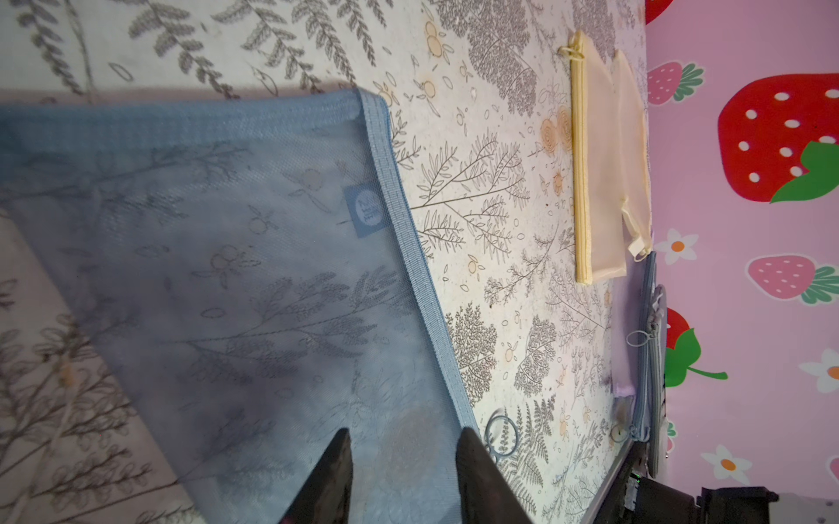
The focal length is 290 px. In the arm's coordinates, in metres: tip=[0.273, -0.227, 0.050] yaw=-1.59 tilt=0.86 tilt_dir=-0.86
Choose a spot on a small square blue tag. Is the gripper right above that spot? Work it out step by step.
Small square blue tag: at (365, 202)
Spot straight below the gripper: (349, 403)
Offset right in the image ≈ 0.006 m
Offset up in the image ≈ 0.082 m
Image right, in the arm's axes = (cos(yaw), sin(yaw)) = (cos(-1.59), sin(-1.59)) = (-0.019, -1.000)
Image up, in the arm's axes = (-sin(yaw), cos(yaw)) = (1.000, -0.019)
Move = offset right × image right + offset up × image up = 0.006 × (-0.019, -1.000) + 0.082 × (1.000, -0.019) = (0.082, -0.008) m
Target = tip + move = (0.273, -0.227) + (0.082, -0.008) = (0.355, -0.235) m
Length of the move = √(0.082² + (-0.008)²) = 0.082 m
Lined up (within 0.02 m)? 0.082 ≥ 0.02, so no
